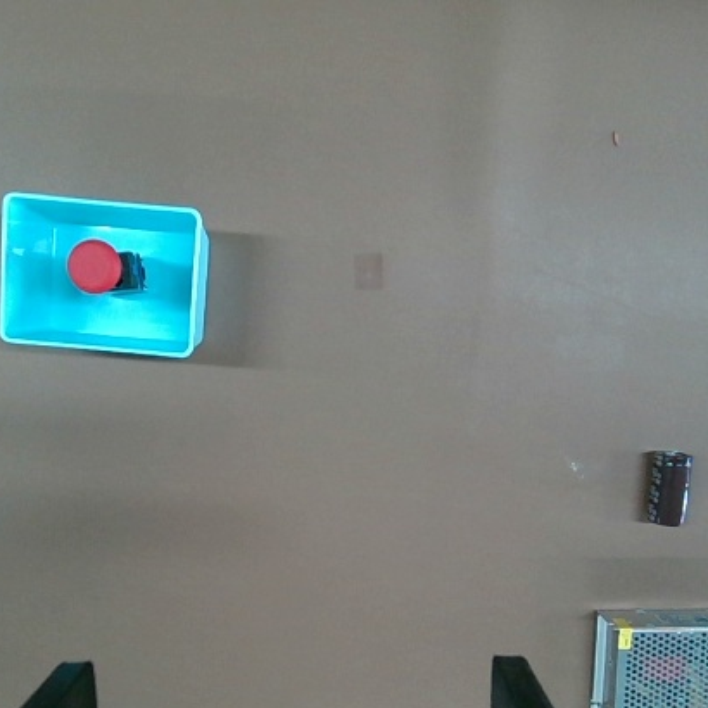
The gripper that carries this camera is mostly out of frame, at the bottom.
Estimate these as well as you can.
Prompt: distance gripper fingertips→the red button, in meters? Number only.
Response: 0.393

